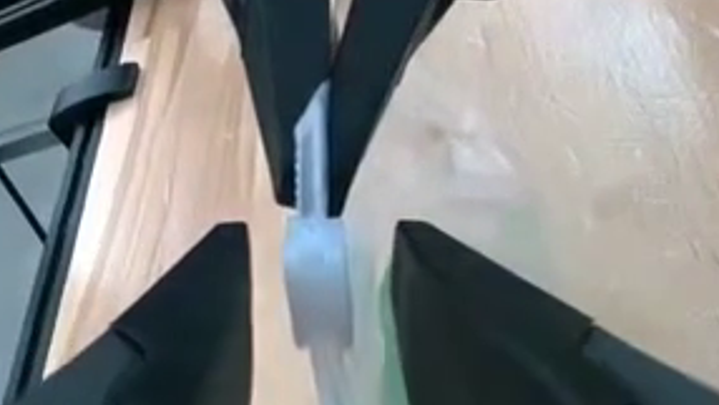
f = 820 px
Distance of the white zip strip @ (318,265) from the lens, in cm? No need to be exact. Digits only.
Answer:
10
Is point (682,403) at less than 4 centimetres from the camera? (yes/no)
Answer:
no
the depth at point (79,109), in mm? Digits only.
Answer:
446
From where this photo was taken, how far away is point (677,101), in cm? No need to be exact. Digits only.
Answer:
31
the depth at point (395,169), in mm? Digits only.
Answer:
337
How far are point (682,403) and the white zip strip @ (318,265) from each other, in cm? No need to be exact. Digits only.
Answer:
5
